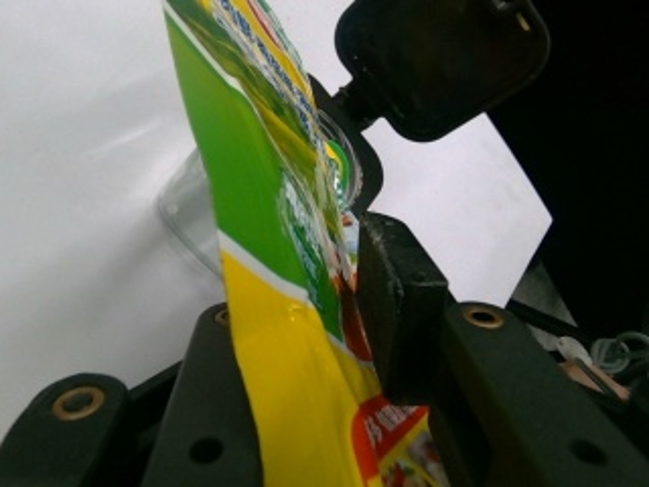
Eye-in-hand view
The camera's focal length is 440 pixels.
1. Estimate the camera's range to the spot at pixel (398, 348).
8.3 cm
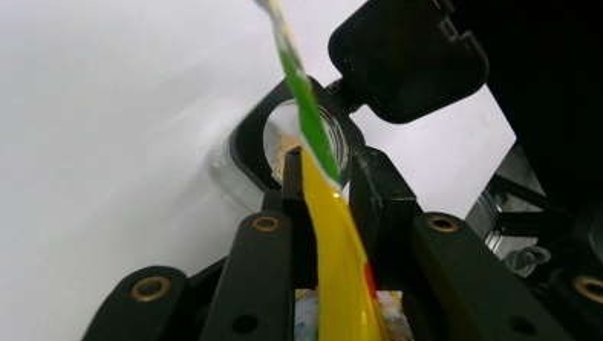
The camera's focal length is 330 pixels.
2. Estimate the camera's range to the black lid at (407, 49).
17.8 cm
